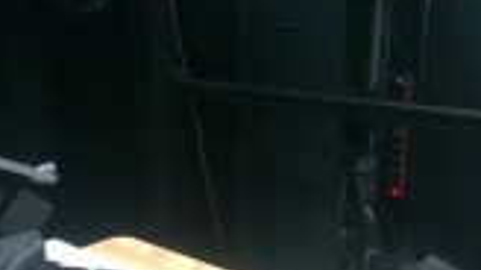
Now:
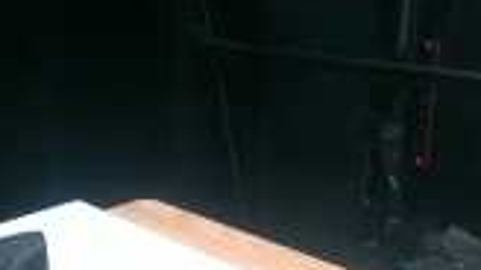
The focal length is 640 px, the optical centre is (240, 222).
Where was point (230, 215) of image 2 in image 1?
[208, 250]
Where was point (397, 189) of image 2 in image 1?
[373, 220]
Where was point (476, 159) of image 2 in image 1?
[449, 190]
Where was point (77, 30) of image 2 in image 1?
[55, 72]
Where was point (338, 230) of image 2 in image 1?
[316, 262]
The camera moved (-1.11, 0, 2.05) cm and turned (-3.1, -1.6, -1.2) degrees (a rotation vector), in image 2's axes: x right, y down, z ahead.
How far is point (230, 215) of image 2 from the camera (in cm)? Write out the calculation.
In image 1: (208, 250)
Lens distortion: small
Corrected for the turn = (208, 250) rotated by (3.1, 1.6, 1.2) degrees = (226, 215)
Disparity in x = 226 - 230 = -4 px, too small to triangulate
Depth ≈ 171.7 cm
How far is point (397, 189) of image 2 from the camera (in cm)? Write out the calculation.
In image 1: (373, 220)
Lens distortion: small
Corrected for the turn = (373, 220) rotated by (3.1, 1.6, 1.2) degrees = (392, 188)
Disparity in x = 392 - 397 = -5 px, too small to triangulate
Depth ≈ 210.7 cm
